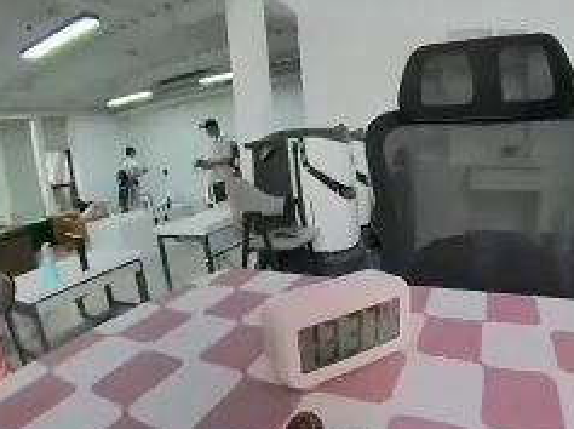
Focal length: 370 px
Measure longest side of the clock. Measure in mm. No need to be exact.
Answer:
144 millimeters
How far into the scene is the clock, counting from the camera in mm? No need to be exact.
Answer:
311 millimeters
